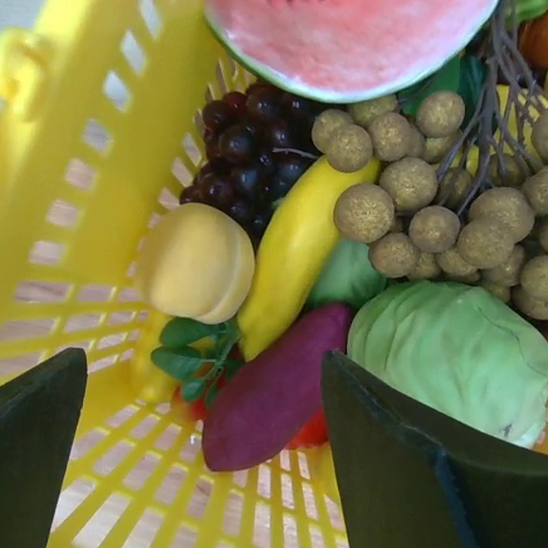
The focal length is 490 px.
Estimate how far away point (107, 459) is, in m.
0.230
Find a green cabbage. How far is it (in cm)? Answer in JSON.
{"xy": [443, 342], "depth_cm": 21.1}
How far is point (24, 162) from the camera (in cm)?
14.6
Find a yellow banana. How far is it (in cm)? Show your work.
Location: (299, 238)
Edge pixels: (265, 233), (322, 266)
Span in the image = √((322 - 265)² + (266 - 233)²) = 66 px
Actual span ≈ 3.4 cm
Distance = focal length × actual span / span in the image = 490 × 3.4 / 66 = 25.2 cm
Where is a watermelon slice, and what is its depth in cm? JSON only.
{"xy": [328, 50], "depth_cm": 21.8}
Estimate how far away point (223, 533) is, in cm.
20.9
